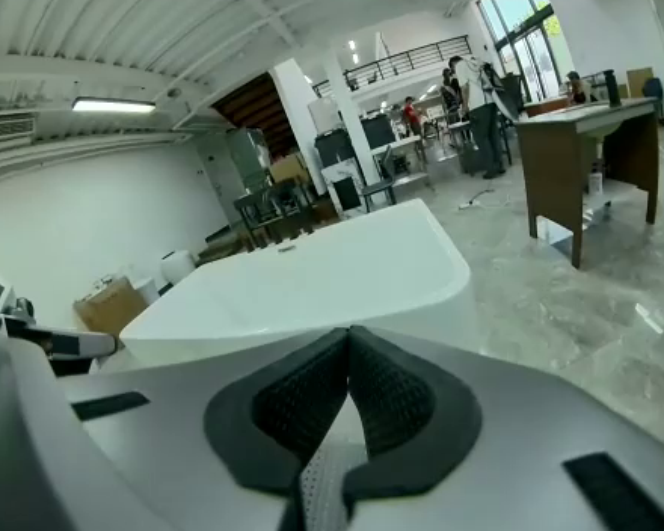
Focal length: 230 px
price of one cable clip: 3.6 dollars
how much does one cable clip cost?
one cable clip costs 3.6 dollars.
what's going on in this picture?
a gripper with dark fingers is in front of a smooth white surface with rounded corners, with people and desks in a big bright room behind it.
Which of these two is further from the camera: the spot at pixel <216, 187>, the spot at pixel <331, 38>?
spot at pixel <216, 187>
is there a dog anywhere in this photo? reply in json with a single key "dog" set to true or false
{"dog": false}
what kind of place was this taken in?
it's a large indoor workspace with white walls and a railed upper level.
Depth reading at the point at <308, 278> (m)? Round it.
1.2
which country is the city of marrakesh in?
morocco
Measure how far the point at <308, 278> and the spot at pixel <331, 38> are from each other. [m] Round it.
3.4
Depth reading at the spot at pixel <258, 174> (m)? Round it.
3.5
